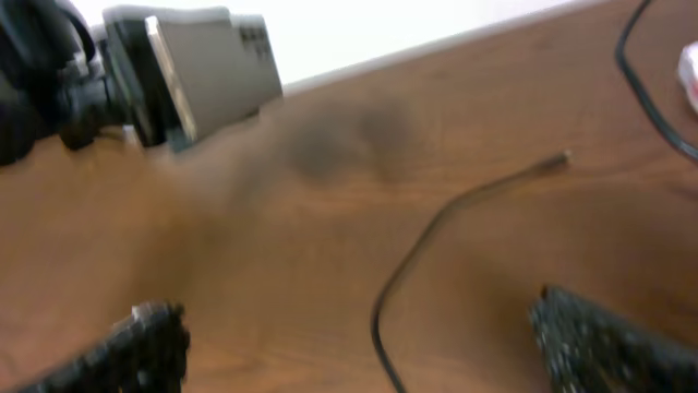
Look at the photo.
(1) If I'm looking through this camera, how far away is the spot at pixel (131, 24)? (in mm)
Solution: around 277 mm
(2) what depth is the spot at pixel (179, 38) at
(in mm)
Solution: around 220 mm
(3) What's the z-distance of the spot at pixel (32, 245) from the camera? (in mm)
Solution: around 729 mm
(4) Find the distance between the spot at pixel (23, 294) and the camera. (in mm)
Solution: around 602 mm
(5) Is it the spot at pixel (629, 225) or the spot at pixel (145, 140) that's farther from the camera?
Solution: the spot at pixel (145, 140)
